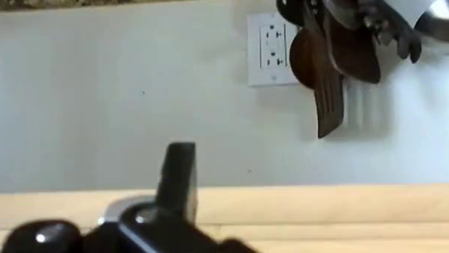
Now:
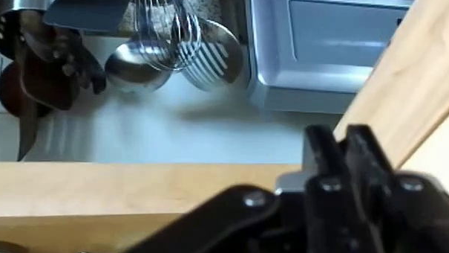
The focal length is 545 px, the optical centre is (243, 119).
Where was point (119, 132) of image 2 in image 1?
[422, 98]
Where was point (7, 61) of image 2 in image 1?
[293, 28]
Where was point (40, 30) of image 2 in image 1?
out of view
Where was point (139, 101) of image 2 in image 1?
[442, 59]
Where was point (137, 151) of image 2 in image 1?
[445, 120]
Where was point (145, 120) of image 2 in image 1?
out of view
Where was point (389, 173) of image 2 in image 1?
on the gripper
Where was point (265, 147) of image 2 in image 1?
out of view
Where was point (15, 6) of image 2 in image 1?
out of view
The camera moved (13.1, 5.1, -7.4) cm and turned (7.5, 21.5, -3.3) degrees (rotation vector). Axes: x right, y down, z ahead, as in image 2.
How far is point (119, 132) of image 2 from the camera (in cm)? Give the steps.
Same point in image 1: (422, 98)
Lens distortion: small
Corrected for the turn = (422, 98) rotated by (-7.5, -21.5, 3.3) degrees = (210, 174)
Parallax in x = 210 - 119 = 91 px
Pixels from centre = 210 - 243 = -33 px
Depth = (focal length * move right - pixels from centre * move ahead) / parallax = (545 * 13.1 - (-33) * (-7.4)) / 91 = (7139.5 - 244.2) / 91 = 6895.3 / 91 = 75.8 cm
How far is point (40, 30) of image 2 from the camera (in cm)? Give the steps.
Same point in image 1: out of view, so can't triangulate
Depth: about 65.0 cm
